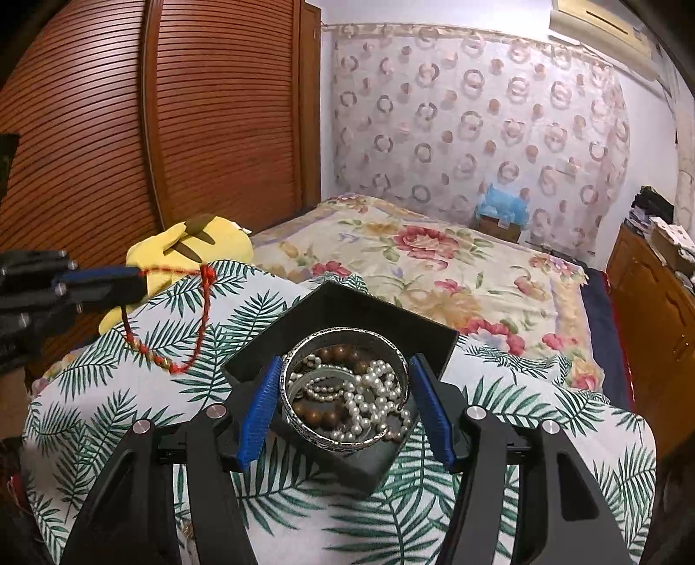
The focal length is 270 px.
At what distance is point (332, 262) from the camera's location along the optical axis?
0.90m

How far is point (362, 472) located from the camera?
114 millimetres

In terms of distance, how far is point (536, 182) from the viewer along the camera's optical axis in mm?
1381

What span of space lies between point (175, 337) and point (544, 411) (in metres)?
0.39

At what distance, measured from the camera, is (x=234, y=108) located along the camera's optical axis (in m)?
0.75

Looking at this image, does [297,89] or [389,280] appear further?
[297,89]

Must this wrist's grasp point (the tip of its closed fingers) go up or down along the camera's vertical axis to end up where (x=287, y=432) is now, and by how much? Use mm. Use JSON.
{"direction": "down", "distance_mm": 59}

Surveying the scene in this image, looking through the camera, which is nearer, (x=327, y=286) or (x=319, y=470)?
(x=319, y=470)

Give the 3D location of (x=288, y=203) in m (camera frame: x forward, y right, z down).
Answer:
(1.224, -0.278, -0.432)

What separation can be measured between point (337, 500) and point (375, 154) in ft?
7.01

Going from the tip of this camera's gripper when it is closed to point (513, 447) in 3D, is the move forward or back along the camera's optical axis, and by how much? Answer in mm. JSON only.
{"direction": "back", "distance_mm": 69}

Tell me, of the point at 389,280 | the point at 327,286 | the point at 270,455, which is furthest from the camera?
the point at 389,280

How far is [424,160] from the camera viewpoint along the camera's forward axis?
1.73 meters

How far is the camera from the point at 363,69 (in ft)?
4.93

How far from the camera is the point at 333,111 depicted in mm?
1817

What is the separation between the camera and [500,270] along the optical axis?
0.91 meters

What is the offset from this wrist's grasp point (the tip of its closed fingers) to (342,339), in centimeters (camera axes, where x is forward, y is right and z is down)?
(0.6, -0.3, -1.3)

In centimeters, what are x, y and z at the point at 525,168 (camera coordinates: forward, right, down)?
(137.8, 122.6, -85.2)

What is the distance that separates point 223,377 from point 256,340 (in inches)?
2.85

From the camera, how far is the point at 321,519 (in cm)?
13.0

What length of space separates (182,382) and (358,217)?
1091mm

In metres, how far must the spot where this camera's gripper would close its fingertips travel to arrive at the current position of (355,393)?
0.07

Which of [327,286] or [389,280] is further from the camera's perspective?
[389,280]

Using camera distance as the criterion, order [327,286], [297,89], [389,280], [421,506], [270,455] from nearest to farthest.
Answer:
1. [421,506]
2. [270,455]
3. [327,286]
4. [389,280]
5. [297,89]

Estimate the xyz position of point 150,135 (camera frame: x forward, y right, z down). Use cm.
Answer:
(53.0, -58.2, -46.8)

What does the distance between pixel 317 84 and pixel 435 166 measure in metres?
1.12

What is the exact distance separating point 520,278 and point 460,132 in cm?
122.6
